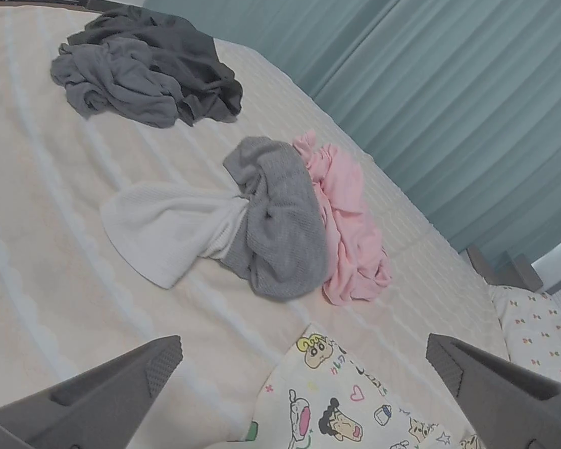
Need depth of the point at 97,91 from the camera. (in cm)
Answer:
29.5 cm
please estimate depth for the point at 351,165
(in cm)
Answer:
37.7 cm
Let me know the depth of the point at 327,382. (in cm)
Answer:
27.2 cm
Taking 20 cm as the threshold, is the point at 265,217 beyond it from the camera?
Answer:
yes
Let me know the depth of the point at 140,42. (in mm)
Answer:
327 mm
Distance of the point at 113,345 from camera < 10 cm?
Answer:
no
